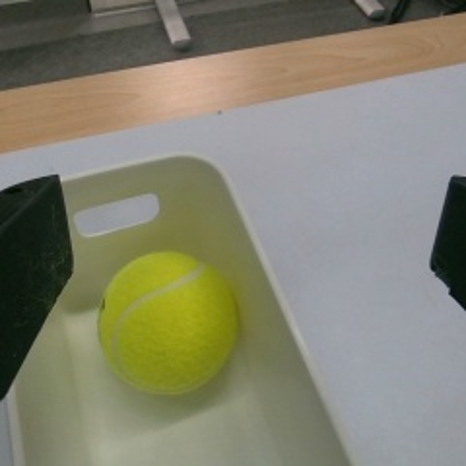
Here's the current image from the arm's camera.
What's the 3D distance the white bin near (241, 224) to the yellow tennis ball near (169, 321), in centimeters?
5.5 cm.
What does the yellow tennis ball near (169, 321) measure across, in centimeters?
6.7 cm.
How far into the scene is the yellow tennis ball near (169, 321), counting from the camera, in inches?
7.4 in.
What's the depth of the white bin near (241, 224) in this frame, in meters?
0.171 m.
